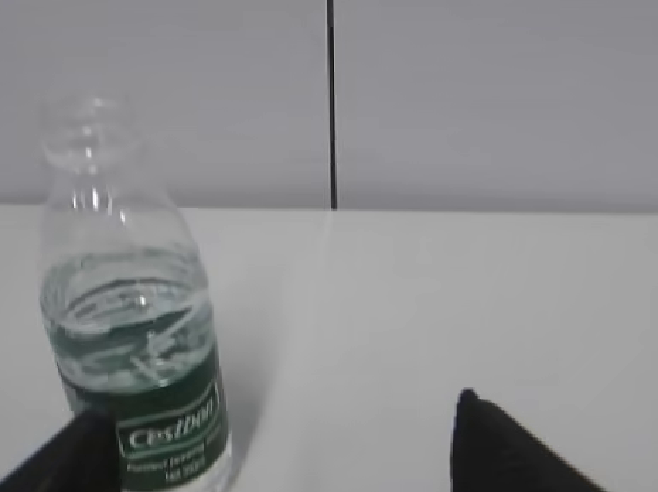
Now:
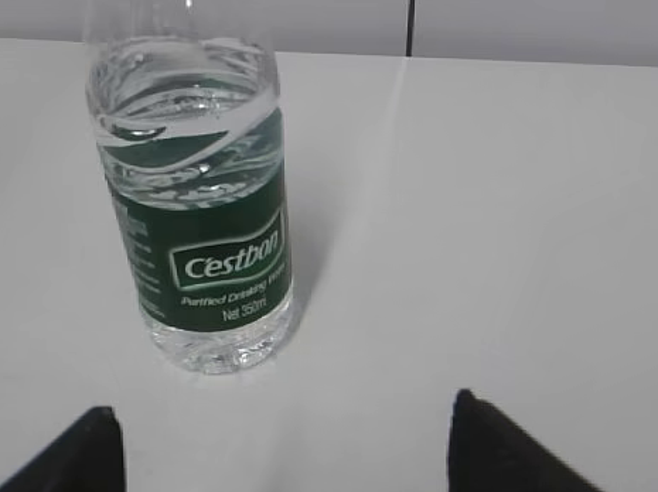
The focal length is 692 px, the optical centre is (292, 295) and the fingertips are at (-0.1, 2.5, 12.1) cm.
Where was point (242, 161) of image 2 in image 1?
[180, 345]
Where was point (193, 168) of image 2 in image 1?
[136, 356]
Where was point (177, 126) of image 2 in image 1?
[121, 322]
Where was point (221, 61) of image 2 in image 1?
[158, 262]
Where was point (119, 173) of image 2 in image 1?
[69, 364]
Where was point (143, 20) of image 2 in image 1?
[86, 235]
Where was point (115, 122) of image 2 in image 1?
[65, 324]
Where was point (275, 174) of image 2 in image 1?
[209, 353]
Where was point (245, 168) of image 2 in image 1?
[182, 351]
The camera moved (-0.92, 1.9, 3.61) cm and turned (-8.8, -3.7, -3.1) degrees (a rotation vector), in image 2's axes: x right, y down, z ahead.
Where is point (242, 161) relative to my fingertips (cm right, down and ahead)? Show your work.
In image 1: (180, 345)
Lens distortion: small
With the camera's turn undone = (180, 345) rotated by (8.8, 3.7, 3.1) degrees = (226, 234)
Disparity in y = 234 − 161 = 73 px
Pixels from centre = 234 − 295 = -61 px
Depth = (focal length × move down − pixels from centre × move ahead) ÷ disparity = (692 × 1.9 − (-61) × 3.61) ÷ 73 = (1314.8 − (-220.21)) ÷ 73 = 1535.01 ÷ 73 = 21.0 cm
Right of the camera = (x − centre x) × depth ÷ focal length = (242 − 292) × 21.0 ÷ 692 = -1.5 cm
Down from the camera = (y − centre y) × depth ÷ focal length = (161 − 295) × 21.0 ÷ 692 = -4.1 cm
From the fingertips = (right, down, depth) − fingertips = (-1.5, -4.1, 21.0) − (-0.1, 2.5, 12.1) = (-1.4, -6.6, 8.9) cm
Is that point where the fingertips would close? no
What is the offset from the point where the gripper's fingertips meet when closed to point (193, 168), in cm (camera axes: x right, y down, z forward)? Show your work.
In image 1: (136, 356)
Lens distortion: small
With the camera's turn undone = (136, 356) rotated by (8.8, 3.7, 3.1) degrees = (182, 242)
Disparity in y = 242 − 168 = 74 px
Pixels from centre = 242 − 295 = -53 px
Depth = (focal length × move down − pixels from centre × move ahead) ÷ disparity = (692 × 1.9 − (-53) × 3.61) ÷ 74 = (1314.8 − (-191.33)) ÷ 74 = 1506.13 ÷ 74 = 20.4 cm
Right of the camera = (x − centre x) × depth ÷ focal length = (193 − 292) × 20.4 ÷ 692 = -2.9 cm
Down from the camera = (y − centre y) × depth ÷ focal length = (168 − 295) × 20.4 ÷ 692 = -3.7 cm
From the fingertips = (right, down, depth) − fingertips = (-2.9, -3.7, 20.4) − (-0.1, 2.5, 12.1) = (-2.8, -6.2, 8.3) cm
Is that point where the fingertips would close? no
